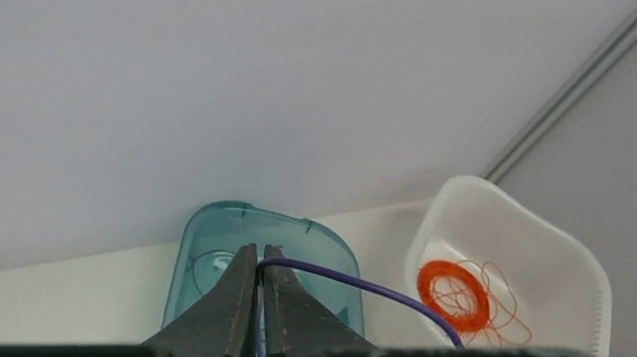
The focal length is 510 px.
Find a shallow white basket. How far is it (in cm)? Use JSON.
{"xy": [541, 269], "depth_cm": 83.8}
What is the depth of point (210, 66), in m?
0.507
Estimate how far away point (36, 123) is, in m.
0.481
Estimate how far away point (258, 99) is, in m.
0.575
